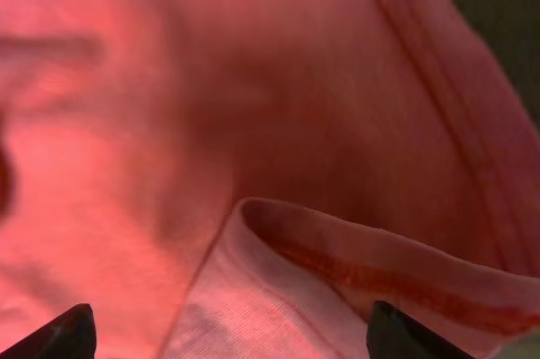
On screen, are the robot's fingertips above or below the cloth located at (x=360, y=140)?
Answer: below
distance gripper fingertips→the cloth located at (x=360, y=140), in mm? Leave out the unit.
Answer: 69
